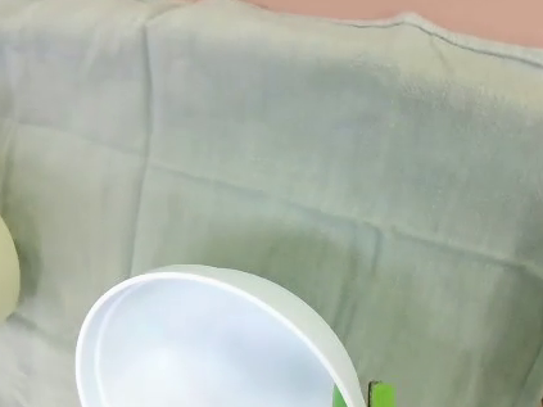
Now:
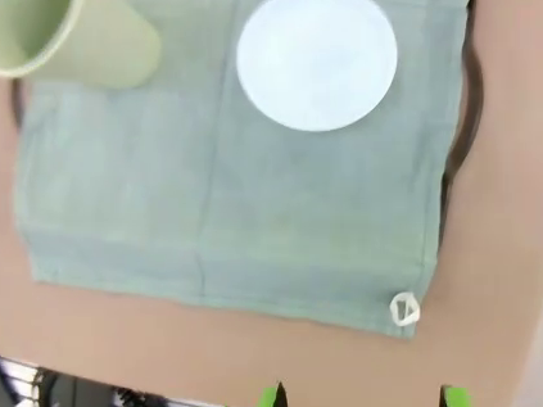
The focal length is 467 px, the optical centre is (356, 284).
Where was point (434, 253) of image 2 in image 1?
out of view
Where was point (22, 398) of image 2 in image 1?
out of view
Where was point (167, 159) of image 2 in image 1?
out of view
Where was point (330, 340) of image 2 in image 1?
out of view
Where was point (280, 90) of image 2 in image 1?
out of view
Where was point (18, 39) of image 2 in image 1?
out of view
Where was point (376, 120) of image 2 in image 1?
out of view
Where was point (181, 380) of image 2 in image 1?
out of view
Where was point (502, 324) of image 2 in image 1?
out of view
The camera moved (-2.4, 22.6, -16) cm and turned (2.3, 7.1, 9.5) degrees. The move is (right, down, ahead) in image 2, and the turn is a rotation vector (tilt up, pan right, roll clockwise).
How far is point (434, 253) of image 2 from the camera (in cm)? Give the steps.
Same point in image 1: out of view, so can't triangulate
Depth ≈ 38.2 cm
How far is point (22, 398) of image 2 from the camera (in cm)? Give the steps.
Same point in image 1: out of view, so can't triangulate
Depth ≈ 59.3 cm
